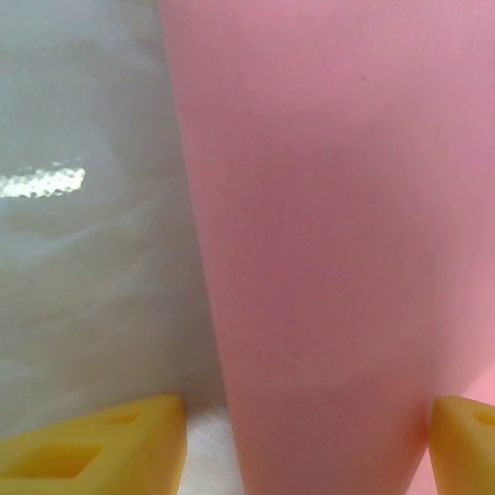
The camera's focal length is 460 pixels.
Vertical TCP aim correction toward the paper at <371, 197> (wrist cam):
Up
